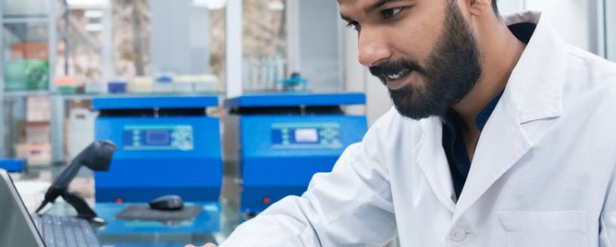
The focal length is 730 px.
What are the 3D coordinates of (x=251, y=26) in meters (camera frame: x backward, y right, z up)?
(-3.34, -0.26, 0.45)

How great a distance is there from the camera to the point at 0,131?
3.23 metres

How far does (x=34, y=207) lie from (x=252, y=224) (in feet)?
3.64

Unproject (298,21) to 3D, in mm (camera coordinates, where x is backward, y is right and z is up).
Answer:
(-3396, -48, 474)

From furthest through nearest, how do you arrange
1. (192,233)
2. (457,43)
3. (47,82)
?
(47,82) → (192,233) → (457,43)

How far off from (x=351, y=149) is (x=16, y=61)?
2.43 meters

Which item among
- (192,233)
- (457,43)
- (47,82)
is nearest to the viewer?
(457,43)

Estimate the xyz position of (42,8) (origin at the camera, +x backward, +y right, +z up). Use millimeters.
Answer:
(-3276, -1228, 531)

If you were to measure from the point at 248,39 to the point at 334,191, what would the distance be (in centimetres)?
218

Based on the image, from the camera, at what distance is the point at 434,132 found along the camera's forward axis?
112 centimetres

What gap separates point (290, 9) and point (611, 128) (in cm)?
259

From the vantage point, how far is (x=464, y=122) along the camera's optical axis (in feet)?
3.74

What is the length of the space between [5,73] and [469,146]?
8.77 ft

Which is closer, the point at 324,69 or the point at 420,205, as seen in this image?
the point at 420,205

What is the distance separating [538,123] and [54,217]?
1.18 m

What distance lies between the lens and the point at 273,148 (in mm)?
2378

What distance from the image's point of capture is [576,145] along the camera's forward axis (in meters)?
0.93

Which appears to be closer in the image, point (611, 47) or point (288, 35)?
point (611, 47)

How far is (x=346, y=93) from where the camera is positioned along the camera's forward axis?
2482 millimetres

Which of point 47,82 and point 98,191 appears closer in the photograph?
point 98,191

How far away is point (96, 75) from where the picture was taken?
3.31 m

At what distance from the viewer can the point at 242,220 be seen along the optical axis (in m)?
1.97

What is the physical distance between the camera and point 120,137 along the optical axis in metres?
2.39
